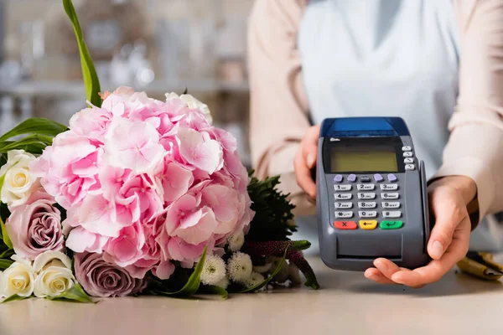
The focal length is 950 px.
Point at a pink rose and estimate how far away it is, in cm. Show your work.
Pixel: (105, 277)
Opposite edges: (75, 265), (140, 291)
Span in the image = sqrt((140 - 75)^2 + (291 - 265)^2) = 70 px
Real span: about 7.3 cm
Distance = focal length * real span / span in the image = 950 * 7.3 / 70 = 99.1 cm
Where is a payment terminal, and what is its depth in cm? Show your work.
Pixel: (370, 194)
Opposite edges: (360, 117), (380, 256)
Span in the image = sqrt((380 - 360)^2 + (256 - 117)^2) = 140 px
Real span: about 15.3 cm
Distance = focal length * real span / span in the image = 950 * 15.3 / 140 = 103.8 cm
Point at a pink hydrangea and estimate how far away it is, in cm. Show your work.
Pixel: (147, 182)
Opposite edges: (41, 156), (252, 213)
Span in the image = sqrt((252 - 41)^2 + (213 - 156)^2) = 219 px
Real span: about 22.2 cm
Distance = focal length * real span / span in the image = 950 * 22.2 / 219 = 96.3 cm
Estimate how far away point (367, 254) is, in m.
1.01
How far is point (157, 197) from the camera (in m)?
0.95
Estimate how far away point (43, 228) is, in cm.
99.4
